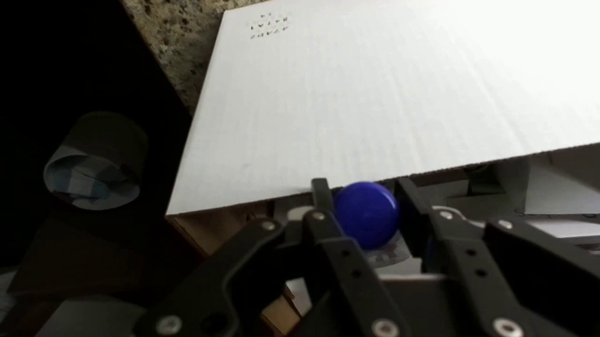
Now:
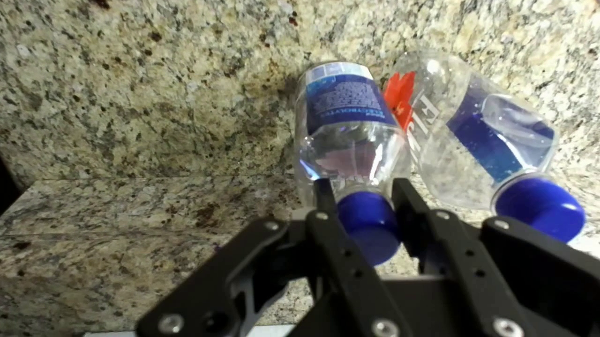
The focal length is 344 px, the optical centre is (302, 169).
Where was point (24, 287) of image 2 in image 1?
out of view
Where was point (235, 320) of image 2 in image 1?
on the gripper
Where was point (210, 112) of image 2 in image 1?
out of view
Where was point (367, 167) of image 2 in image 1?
out of view
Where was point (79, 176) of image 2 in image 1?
out of view
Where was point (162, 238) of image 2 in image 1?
out of view
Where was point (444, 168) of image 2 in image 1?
out of view
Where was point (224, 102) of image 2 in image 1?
out of view
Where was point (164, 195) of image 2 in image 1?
out of view
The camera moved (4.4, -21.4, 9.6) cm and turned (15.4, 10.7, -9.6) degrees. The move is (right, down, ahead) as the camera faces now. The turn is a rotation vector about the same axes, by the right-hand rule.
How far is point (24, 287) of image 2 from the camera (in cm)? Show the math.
Same point in image 1: out of view, so can't triangulate
Depth by eye ≈ 24.2 cm
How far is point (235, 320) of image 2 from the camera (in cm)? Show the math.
Same point in image 1: it moves with the camera, so can't triangulate
Depth by eye ≈ 8.4 cm
